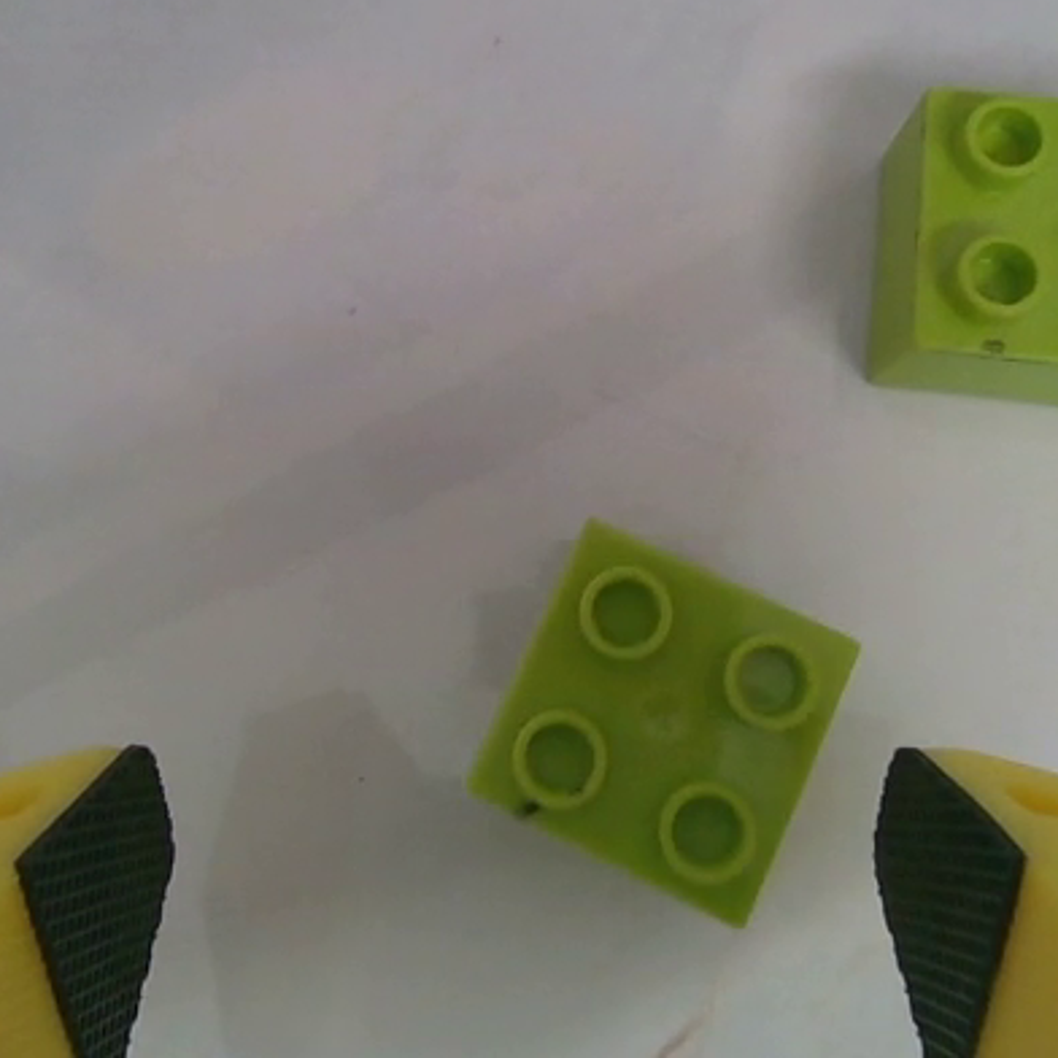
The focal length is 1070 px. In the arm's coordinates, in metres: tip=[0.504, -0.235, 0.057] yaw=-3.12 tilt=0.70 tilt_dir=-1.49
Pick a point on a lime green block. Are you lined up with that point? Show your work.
Lime green block: pixel (670, 708)
Going straight down, the gripper lands at: (531, 787)
Offset right in the picture ≈ 0.014 m
Offset up in the picture ≈ 0.008 m
Picture right, in the arm's axes = (cos(yaw), sin(yaw)) = (cos(-3.12), sin(-3.12)) = (-1.000, -0.022)
Picture up, in the arm's axes = (-sin(yaw), cos(yaw)) = (0.022, -1.000)
Move = offset right · picture right + offset up · picture up = 0.014 · (-1.000, -0.022) + 0.008 · (0.022, -1.000) = (-0.014, -0.008) m
Target = tip + move = (0.504, -0.235) + (-0.014, -0.008) = (0.490, -0.243) m
Length of the move = √((-0.014)² + (-0.008)²) = 0.016 m
Lined up (within 0.02 m)? 0.016 < 0.02, so yes
